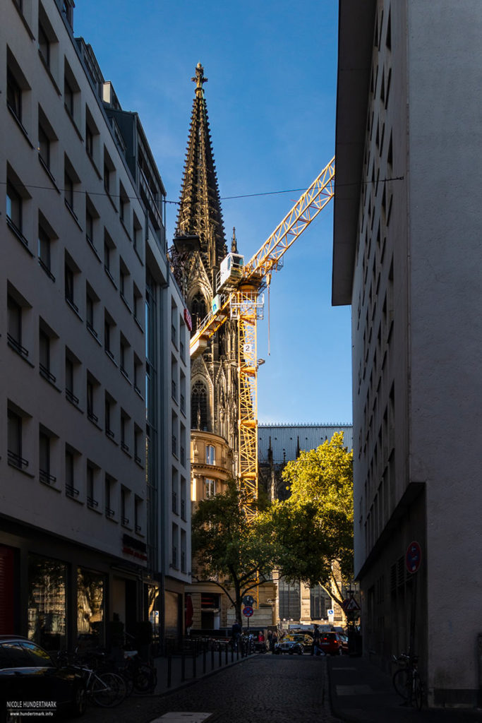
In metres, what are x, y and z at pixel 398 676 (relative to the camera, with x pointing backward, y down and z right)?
(-18.53, 5.76, 2.88)

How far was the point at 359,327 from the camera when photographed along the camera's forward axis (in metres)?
40.1

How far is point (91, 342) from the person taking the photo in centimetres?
2916

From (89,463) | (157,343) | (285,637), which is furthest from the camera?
(285,637)

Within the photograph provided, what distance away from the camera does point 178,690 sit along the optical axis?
22.5 metres

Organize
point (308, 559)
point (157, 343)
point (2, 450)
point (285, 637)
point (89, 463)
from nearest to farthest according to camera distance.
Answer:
point (2, 450)
point (89, 463)
point (157, 343)
point (285, 637)
point (308, 559)

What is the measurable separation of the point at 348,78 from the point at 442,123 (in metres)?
13.0

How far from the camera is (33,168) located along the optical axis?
75.6 ft

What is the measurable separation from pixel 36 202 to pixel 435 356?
10.5 metres

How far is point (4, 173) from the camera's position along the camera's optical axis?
20.6m

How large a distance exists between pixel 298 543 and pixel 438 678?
53.2m

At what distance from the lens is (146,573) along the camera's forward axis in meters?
38.8

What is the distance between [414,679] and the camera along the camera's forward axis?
1630cm

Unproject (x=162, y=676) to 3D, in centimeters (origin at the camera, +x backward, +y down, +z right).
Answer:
(-2683, 836, -208)

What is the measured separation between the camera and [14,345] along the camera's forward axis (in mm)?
21562

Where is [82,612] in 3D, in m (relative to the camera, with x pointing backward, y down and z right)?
(-28.31, 7.02, -4.42)

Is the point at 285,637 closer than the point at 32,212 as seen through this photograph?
No

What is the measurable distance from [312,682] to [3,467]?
10392 mm

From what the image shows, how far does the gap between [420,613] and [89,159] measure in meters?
17.6

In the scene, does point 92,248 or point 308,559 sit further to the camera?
point 308,559

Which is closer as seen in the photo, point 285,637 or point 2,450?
point 2,450

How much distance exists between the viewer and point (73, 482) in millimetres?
26938

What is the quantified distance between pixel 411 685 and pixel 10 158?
13.1 m
